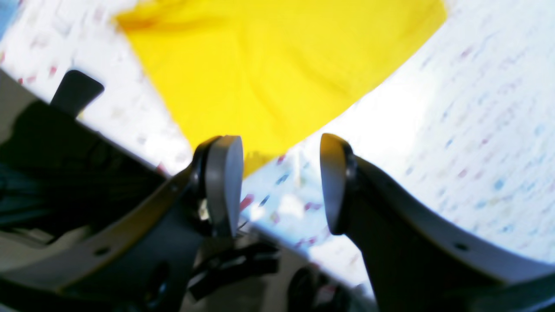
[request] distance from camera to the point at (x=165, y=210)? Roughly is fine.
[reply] approx. 7 centimeters
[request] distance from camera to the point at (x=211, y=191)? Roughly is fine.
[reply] approx. 9 centimeters
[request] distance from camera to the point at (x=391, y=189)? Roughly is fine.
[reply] approx. 8 centimeters
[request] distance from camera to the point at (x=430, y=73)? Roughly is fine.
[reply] approx. 29 centimeters
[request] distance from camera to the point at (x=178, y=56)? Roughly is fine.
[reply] approx. 23 centimeters
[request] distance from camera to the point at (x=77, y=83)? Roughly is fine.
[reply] approx. 21 centimeters
